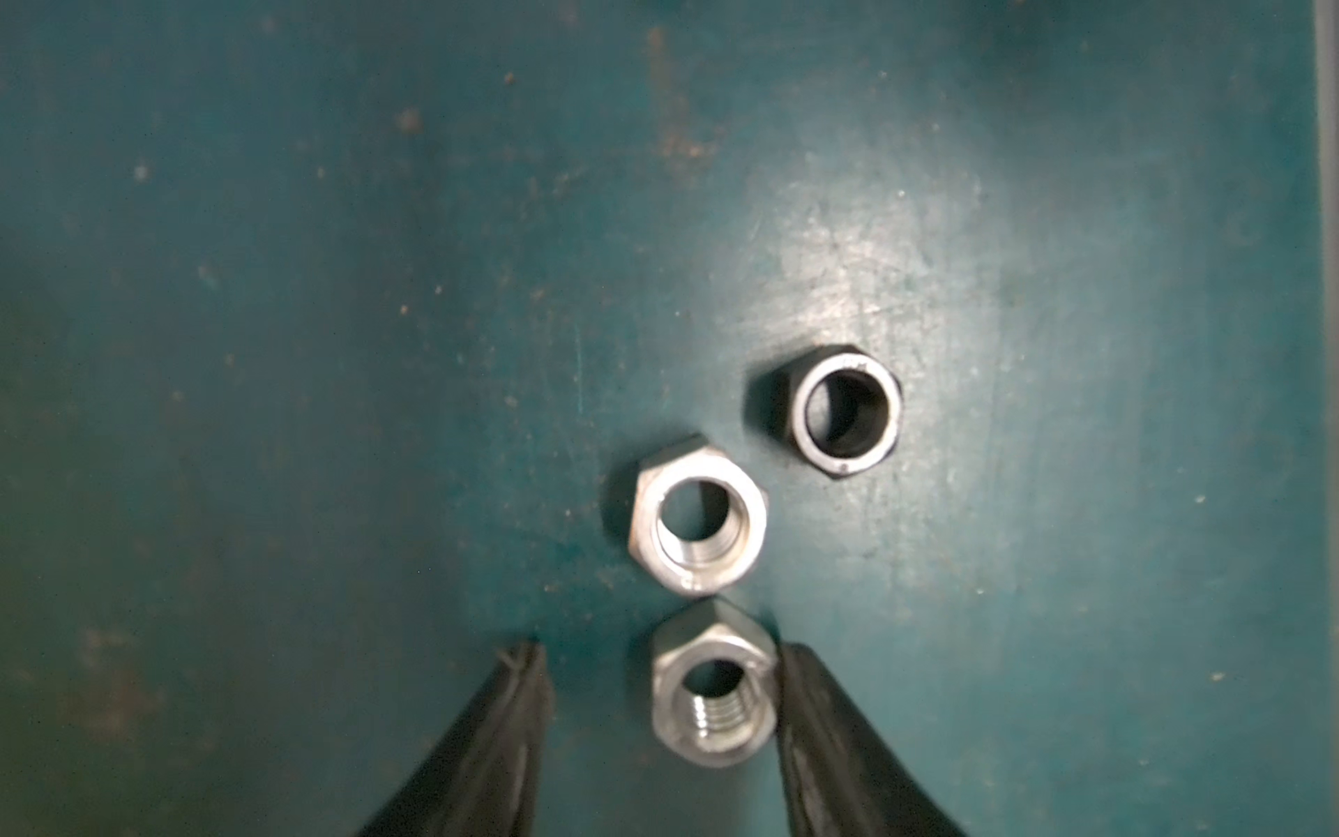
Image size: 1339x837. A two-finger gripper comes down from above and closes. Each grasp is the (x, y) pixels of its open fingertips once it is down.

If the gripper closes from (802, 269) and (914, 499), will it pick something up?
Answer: Yes

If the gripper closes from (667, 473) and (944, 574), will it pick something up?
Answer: No

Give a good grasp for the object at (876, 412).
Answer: [[764, 328], [891, 484]]

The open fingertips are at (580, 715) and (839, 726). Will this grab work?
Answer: Yes

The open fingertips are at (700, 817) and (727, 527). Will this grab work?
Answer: No

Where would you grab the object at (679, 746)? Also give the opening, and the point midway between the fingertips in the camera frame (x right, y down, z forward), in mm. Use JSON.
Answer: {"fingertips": [[529, 700], [895, 658]], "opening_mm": 75, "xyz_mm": [11, 52, 95]}

